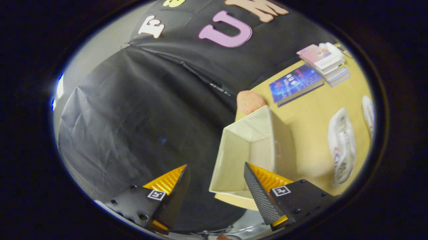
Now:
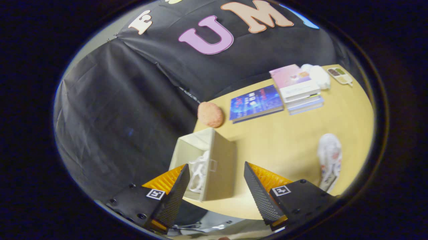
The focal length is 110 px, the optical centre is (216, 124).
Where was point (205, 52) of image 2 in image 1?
[229, 46]
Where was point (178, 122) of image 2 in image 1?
[216, 119]
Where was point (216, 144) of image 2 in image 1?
[276, 124]
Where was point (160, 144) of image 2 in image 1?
[199, 142]
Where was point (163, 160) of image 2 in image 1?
[201, 159]
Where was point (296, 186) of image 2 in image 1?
on the gripper
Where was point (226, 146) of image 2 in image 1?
[284, 128]
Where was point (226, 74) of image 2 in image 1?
[256, 63]
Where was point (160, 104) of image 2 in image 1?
[195, 101]
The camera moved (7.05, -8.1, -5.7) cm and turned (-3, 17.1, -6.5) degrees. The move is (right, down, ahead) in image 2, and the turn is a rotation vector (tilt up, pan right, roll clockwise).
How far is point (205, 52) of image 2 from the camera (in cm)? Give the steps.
Match in image 1: (229, 46)
Lens distortion: too large to triangulate
Estimated depth ≈ 58.3 cm
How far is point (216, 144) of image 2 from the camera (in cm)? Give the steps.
Match in image 1: (276, 124)
Lens distortion: too large to triangulate
Estimated depth ≈ 34.6 cm
